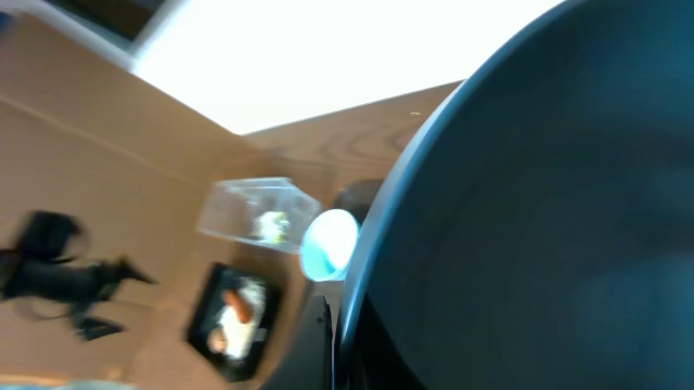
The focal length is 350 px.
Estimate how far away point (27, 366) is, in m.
0.869
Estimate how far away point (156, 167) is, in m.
1.034
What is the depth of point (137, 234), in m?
1.003
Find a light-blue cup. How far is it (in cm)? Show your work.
Location: (331, 234)
Endpoints: (316, 280), (339, 209)
Span in the image = sqrt((339 - 316)^2 + (280 - 209)^2) = 75 px
Real span ≈ 12.6 cm
Distance = focal length * real span / span in the image = 350 * 12.6 / 75 = 58.8 cm
